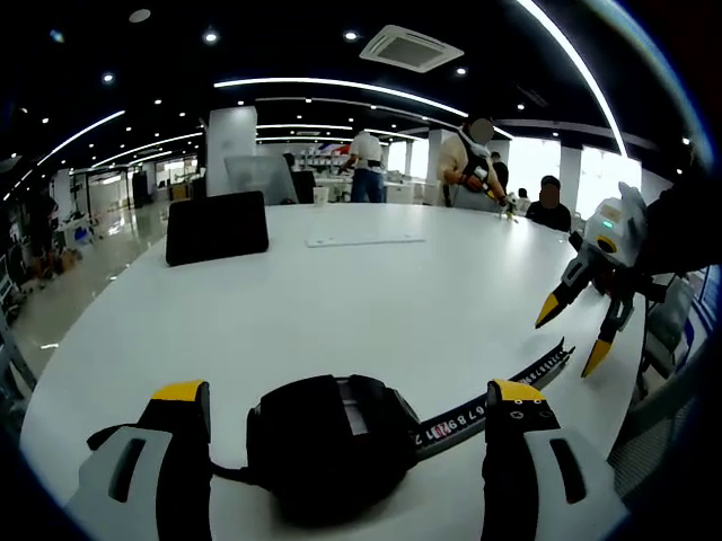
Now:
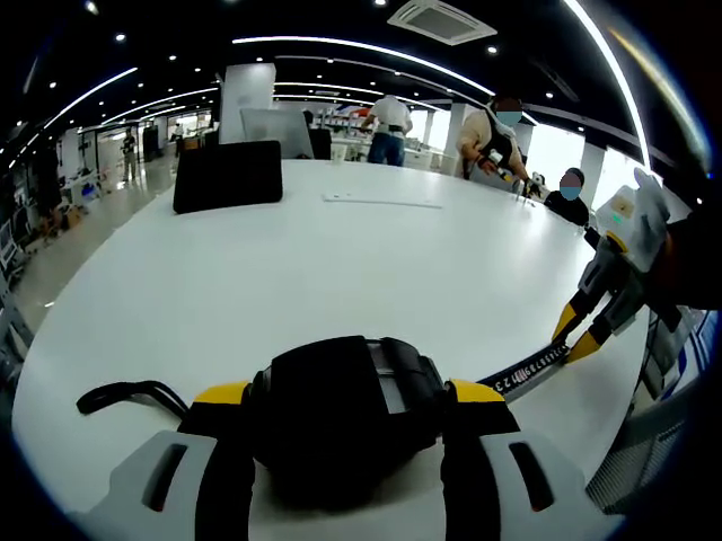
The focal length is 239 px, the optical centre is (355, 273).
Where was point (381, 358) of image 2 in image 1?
[348, 392]
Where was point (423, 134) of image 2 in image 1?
[404, 165]
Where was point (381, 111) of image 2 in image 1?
[360, 147]
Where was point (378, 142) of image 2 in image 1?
[358, 179]
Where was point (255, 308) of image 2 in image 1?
[248, 355]
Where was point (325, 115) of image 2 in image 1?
[307, 155]
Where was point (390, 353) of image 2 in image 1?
[359, 387]
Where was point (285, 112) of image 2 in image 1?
[268, 157]
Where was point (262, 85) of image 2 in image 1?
[244, 128]
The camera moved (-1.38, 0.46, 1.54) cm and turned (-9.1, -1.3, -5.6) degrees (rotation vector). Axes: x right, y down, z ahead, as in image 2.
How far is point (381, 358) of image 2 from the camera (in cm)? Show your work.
In image 1: (348, 392)
Lens distortion: too large to triangulate
Estimated depth ≈ 7.7 cm
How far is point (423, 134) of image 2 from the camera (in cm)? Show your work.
In image 1: (404, 165)
Lens distortion: too large to triangulate
Estimated depth ≈ 545.0 cm
